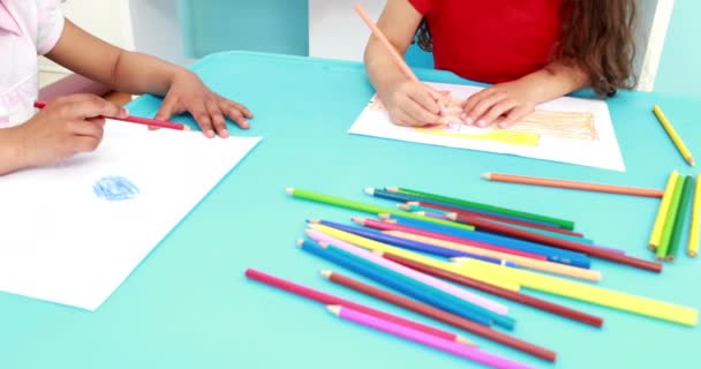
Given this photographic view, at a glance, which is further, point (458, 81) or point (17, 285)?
point (458, 81)

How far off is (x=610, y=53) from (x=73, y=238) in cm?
77

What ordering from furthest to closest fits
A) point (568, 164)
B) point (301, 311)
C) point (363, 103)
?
1. point (363, 103)
2. point (568, 164)
3. point (301, 311)

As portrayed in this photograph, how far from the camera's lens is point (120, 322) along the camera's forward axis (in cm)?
40

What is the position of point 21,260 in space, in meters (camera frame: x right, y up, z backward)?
(-0.24, -0.06, -0.45)

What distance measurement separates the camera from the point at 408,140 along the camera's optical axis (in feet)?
2.23

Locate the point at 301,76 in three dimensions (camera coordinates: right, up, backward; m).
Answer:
(-0.07, 0.15, -0.86)

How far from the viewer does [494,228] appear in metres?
0.49

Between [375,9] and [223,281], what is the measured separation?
132cm

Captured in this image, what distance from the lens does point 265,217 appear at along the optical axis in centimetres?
52

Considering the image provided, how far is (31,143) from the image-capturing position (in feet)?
1.87

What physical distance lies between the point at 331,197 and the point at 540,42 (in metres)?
0.63

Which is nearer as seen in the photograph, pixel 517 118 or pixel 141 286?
pixel 141 286

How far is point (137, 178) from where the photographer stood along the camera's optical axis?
57cm

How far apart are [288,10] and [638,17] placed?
102 centimetres

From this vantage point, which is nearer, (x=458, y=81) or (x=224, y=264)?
(x=224, y=264)

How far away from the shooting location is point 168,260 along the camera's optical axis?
1.52ft

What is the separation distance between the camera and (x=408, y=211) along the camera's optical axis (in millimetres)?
523

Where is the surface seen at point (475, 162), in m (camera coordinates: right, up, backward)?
(0.13, 0.02, -0.63)

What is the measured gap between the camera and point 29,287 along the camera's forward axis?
0.42 m

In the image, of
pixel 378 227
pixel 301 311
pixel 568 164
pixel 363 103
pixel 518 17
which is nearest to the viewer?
pixel 301 311

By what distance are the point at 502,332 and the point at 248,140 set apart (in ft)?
1.21

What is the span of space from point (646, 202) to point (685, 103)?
1.03ft
